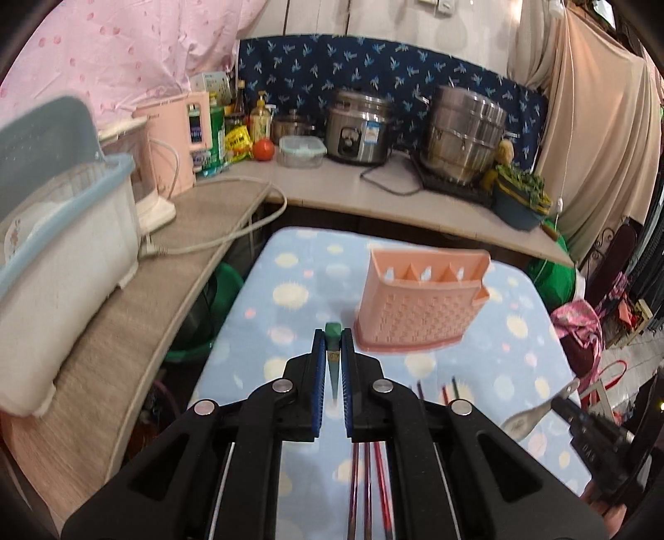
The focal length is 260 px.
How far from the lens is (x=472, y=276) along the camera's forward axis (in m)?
0.36

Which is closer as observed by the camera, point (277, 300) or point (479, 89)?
point (277, 300)

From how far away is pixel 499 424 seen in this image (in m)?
0.27

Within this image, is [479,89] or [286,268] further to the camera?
[479,89]

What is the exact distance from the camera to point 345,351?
10.4 centimetres

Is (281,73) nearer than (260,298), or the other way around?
(260,298)

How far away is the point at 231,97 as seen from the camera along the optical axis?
34.71 inches

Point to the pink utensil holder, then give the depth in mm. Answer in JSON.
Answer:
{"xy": [419, 307], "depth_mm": 301}

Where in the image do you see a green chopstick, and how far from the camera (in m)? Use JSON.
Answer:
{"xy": [333, 332], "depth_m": 0.121}

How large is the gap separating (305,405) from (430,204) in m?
0.73

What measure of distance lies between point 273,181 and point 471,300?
23.34 inches

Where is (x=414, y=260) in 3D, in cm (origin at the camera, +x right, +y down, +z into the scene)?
(11.0, -1.2, 33.0)

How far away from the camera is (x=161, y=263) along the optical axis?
0.35 m

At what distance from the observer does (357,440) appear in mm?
67

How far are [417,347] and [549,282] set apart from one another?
87.7 centimetres

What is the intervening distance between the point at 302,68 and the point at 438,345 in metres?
1.13

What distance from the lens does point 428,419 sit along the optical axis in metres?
0.07

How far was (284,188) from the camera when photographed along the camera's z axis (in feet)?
2.16

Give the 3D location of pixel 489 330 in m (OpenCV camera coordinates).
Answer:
(0.296, 0.115, 0.406)
